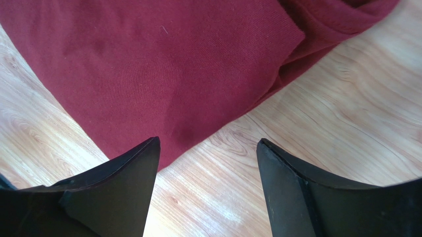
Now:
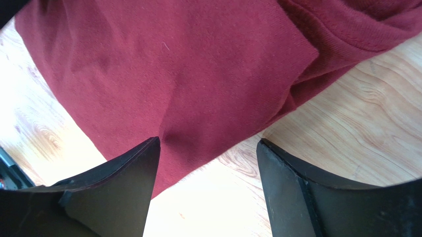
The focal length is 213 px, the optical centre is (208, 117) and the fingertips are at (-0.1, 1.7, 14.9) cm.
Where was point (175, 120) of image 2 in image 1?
[172, 102]
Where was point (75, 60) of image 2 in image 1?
[67, 43]
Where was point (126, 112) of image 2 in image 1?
[120, 96]
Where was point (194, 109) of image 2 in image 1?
[190, 90]
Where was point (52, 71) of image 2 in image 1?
[39, 55]
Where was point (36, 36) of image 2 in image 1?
[16, 19]
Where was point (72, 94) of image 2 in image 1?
[62, 78]
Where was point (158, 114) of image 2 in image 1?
[154, 96]
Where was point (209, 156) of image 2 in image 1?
[205, 134]
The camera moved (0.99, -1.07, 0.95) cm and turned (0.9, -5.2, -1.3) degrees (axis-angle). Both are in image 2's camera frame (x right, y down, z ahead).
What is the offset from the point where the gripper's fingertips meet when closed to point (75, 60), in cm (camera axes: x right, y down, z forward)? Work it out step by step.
Same point in image 1: (67, 43)
Lens distortion: small
With the camera's turn undone = (67, 43) rotated by (-0.9, 5.2, 1.3) degrees = (95, 48)
Disparity in x = 95 - 75 = 20 px
Pixels from centre = 95 - 208 = -113 px
Depth = (focal length * move right - pixels from centre * move ahead) / disparity = (213 * 0.99 - (-113) * 0.95) / 20 = (210.87 - (-107.35)) / 20 = 318.22 / 20 = 15.9 cm
Right of the camera ≈ -10.0 cm
Down from the camera ≈ -4.4 cm
From the fingertips = (right, down, depth) - fingertips = (-10.0, -4.4, 15.9) - (-0.1, 1.7, 14.9) = (-9.9, -6.1, 1.0) cm
If I closed now, would that point be between the fingertips? no
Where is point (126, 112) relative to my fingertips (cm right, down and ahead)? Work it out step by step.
Same point in image 1: (120, 96)
Lens distortion: small
With the camera's turn undone = (120, 96) rotated by (-0.9, 5.2, 1.3) degrees = (142, 98)
Disparity in x = 142 - 126 = 16 px
Pixels from centre = 142 - 208 = -66 px
Depth = (focal length * move right - pixels from centre * move ahead) / disparity = (213 * 0.99 - (-66) * 0.95) / 16 = (210.87 - (-62.7)) / 16 = 273.57 / 16 = 17.1 cm
Right of the camera = (x - centre x) * depth / focal length = (126 - 208) * 17.1 / 213 = -6.6 cm
Down from the camera = (y - centre y) * depth / focal length = (112 - 117) * 17.1 / 213 = -0.4 cm
From the fingertips = (right, down, depth) - fingertips = (-6.6, -0.4, 17.1) - (-0.1, 1.7, 14.9) = (-6.5, -2.1, 2.2) cm
If I closed now, would that point be between the fingertips? no
